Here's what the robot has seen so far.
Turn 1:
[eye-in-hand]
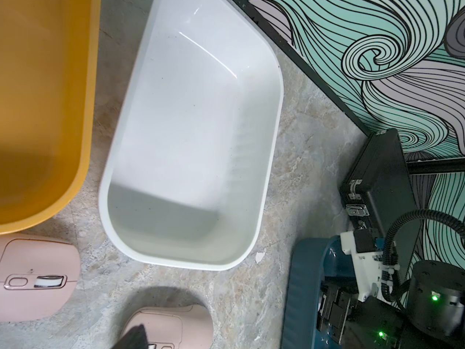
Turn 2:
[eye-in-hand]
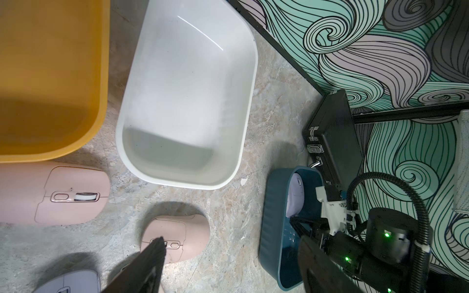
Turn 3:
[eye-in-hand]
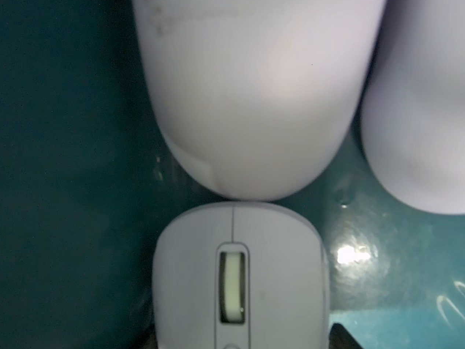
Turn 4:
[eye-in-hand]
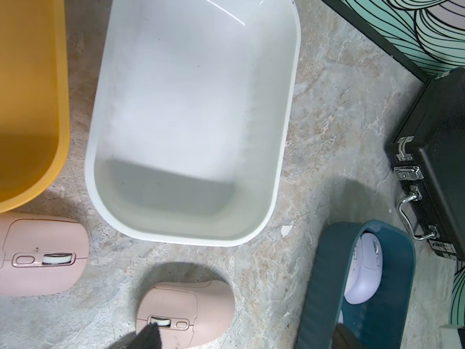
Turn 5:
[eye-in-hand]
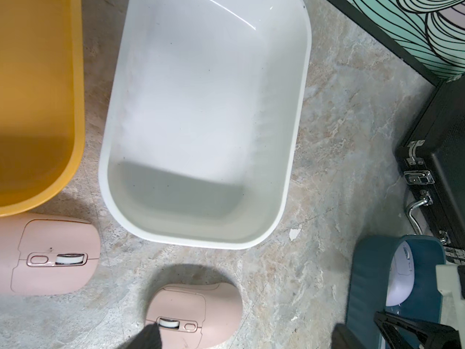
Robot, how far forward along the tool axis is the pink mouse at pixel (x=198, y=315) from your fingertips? Approx. 0.100 m.
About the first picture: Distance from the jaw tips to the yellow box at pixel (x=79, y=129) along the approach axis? Approx. 0.110 m.
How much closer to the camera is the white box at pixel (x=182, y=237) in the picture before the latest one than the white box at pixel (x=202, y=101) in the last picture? 0.061 m.
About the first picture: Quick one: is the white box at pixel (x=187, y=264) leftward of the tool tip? Yes.
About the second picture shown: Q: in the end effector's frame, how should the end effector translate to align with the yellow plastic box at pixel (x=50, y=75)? Left: 0.190 m and up: 0.076 m.
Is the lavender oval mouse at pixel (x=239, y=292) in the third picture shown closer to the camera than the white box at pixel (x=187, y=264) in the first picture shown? Yes.
